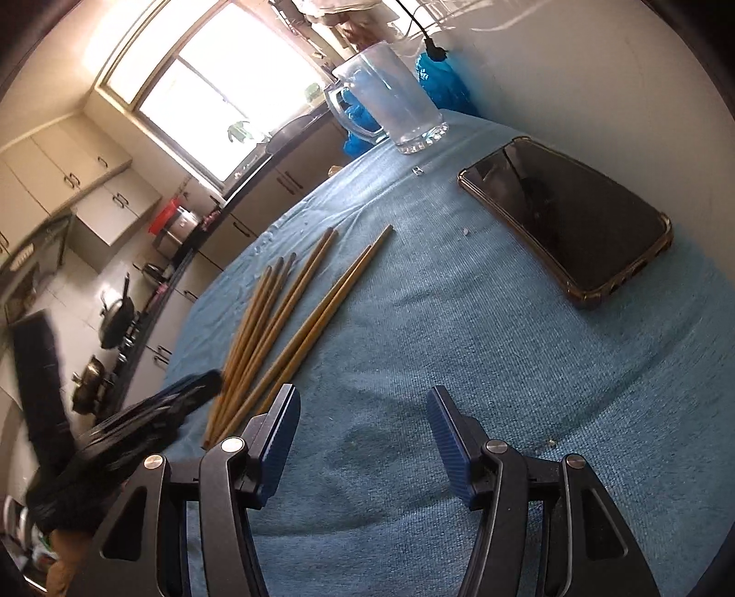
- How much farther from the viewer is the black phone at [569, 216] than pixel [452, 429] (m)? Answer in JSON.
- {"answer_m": 0.033}
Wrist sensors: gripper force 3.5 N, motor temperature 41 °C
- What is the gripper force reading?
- 3.5 N
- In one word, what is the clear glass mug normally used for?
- Drinking
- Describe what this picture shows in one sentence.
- A black gripper reaches over a table with a blue cloth holding wooden chopsticks, a phone and a glass mug, with a kitchen in the background.
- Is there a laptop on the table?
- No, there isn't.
